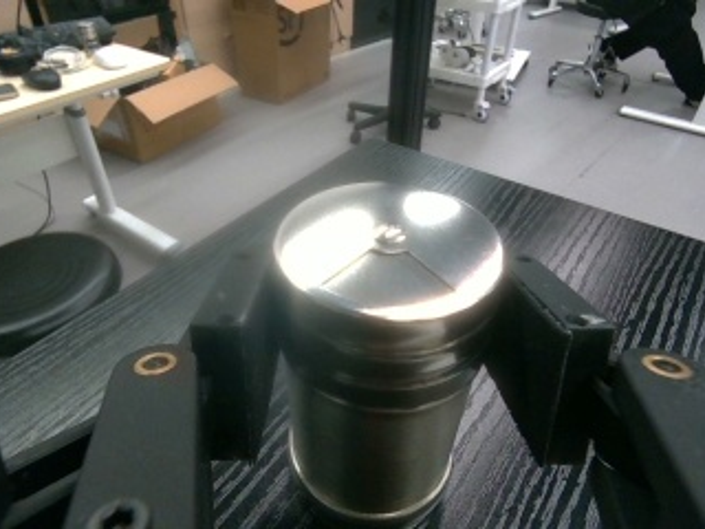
Under 5.5 m from the camera, the spot at (695, 73)?
=> Yes.
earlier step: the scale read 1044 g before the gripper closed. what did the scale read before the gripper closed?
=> the scale read 1044 g.
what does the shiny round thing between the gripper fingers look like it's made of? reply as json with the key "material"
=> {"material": "metal"}
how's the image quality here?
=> a bit soft, with bright glare
Please tell me the depth of the canister at (386, 331) as seen from the camera. Reply in plain English.
=> I'd estimate 0.06 m.
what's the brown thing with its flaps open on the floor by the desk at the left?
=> it's an open cardboard box.
what is distance of the spot at (102, 135) to the camera
Reply in plain English.
=> 2.07 m or so.
